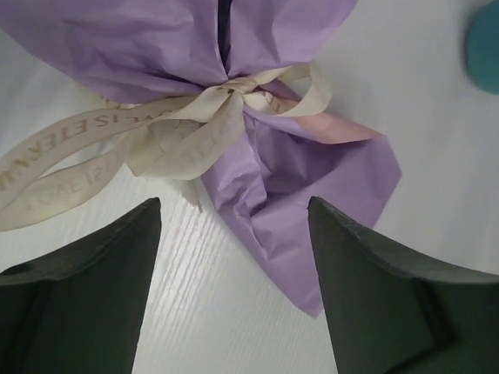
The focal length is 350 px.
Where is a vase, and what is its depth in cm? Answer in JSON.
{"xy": [493, 43], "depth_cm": 32.5}
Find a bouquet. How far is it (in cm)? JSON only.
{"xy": [287, 174], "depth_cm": 23.4}
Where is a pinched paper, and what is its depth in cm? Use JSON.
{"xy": [131, 26], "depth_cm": 16.0}
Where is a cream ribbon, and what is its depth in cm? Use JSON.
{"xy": [122, 148], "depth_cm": 22.1}
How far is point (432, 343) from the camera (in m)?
0.063
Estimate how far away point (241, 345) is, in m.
0.278
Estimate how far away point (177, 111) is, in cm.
17.7
